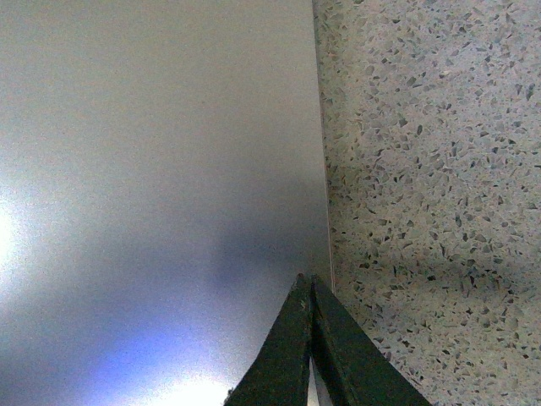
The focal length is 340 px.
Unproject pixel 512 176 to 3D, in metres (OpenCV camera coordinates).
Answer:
(0.079, -0.010, 0.109)

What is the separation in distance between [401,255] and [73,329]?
0.385 feet

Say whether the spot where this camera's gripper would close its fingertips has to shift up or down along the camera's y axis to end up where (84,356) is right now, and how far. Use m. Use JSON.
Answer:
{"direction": "down", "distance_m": 0.030}

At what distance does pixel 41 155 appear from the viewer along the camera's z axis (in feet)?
0.393

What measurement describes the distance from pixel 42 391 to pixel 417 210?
147 millimetres

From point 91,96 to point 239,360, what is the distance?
0.345ft

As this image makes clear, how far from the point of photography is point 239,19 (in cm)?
11.8

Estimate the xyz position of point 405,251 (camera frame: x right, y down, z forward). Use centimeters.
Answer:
(4.6, 1.5, 11.4)

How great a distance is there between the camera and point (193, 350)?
112mm

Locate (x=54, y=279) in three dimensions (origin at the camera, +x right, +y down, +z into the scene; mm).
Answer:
(-77, 26, 118)

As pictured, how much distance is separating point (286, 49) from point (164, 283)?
92mm

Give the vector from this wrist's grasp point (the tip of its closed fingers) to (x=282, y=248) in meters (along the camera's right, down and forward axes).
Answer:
(-0.004, -0.008, 0.014)

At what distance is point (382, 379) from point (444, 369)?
65mm

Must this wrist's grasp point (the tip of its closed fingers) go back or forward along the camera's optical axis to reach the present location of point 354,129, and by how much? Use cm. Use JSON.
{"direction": "forward", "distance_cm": 1.9}

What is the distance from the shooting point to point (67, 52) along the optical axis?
0.398 ft

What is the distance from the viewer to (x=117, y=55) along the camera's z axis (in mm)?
119

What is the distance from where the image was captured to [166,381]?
0.113 m

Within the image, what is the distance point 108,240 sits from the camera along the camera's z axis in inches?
4.58

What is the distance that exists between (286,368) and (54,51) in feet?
0.438

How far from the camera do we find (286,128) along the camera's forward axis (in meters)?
0.117

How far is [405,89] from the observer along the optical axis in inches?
4.61

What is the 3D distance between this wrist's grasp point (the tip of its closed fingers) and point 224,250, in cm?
2.8
